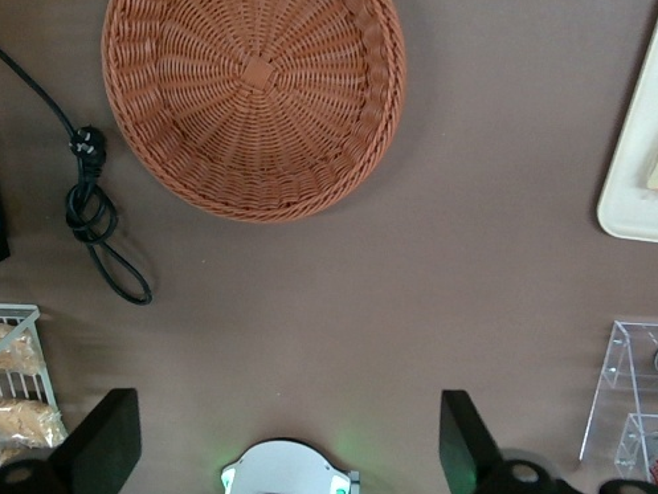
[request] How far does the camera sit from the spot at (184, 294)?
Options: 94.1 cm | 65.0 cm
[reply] 65.0 cm
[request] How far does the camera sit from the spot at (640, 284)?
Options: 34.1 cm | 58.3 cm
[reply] 58.3 cm
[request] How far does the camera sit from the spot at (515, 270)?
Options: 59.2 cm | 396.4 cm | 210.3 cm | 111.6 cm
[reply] 59.2 cm
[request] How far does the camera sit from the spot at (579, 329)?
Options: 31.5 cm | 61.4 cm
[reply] 61.4 cm
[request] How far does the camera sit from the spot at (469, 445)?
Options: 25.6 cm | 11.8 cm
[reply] 11.8 cm
